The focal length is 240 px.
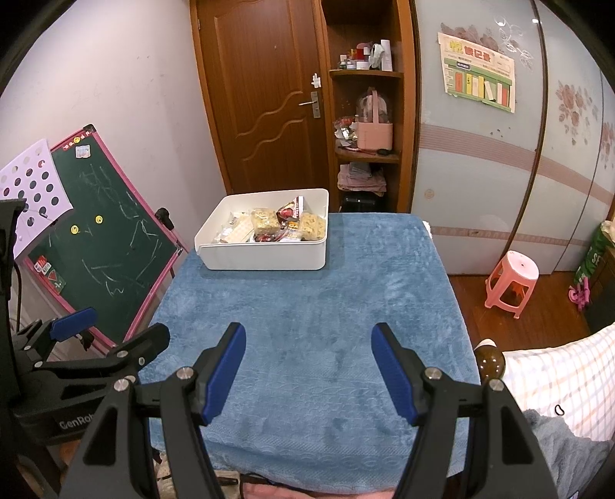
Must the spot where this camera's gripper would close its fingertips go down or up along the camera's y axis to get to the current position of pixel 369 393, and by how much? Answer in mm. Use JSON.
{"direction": "down", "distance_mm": 163}

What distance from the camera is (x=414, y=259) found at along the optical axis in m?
0.52

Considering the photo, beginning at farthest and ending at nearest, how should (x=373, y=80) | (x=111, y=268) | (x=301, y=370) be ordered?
1. (x=373, y=80)
2. (x=111, y=268)
3. (x=301, y=370)

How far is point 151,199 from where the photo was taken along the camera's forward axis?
3.321ft

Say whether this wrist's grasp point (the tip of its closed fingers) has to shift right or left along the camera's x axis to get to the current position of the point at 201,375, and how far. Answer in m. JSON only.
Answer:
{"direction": "left", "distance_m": 0.041}

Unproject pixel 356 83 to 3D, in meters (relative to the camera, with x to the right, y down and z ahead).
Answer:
(0.307, -1.153, 1.144)

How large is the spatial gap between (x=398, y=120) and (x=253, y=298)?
94.9 centimetres

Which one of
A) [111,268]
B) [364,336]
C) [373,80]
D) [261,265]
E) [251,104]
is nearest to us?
[364,336]

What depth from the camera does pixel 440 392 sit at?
63mm

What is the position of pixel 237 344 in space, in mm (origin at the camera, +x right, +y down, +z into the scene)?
(-34, 38, 105)

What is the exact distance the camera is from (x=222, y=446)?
0.858ft

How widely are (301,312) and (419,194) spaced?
0.90 m

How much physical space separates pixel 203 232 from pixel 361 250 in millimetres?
400

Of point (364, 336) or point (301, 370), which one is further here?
point (364, 336)

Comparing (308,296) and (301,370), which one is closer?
(301,370)

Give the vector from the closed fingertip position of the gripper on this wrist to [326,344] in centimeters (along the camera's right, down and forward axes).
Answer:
(3.0, 10.2, 26.1)

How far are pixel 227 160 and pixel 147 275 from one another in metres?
1.28

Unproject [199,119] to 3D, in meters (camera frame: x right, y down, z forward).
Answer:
(-0.768, -1.020, 1.300)

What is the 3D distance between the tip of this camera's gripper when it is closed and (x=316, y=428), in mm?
256

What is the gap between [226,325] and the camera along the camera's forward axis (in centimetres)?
43.6

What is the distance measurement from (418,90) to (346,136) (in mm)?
608

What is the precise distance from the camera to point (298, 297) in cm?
47.4

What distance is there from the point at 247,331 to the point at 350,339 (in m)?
0.19

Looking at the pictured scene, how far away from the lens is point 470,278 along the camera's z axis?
1.31m

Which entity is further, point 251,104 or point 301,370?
point 251,104

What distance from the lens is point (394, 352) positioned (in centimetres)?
9.0

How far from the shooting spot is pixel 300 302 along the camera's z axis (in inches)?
18.27
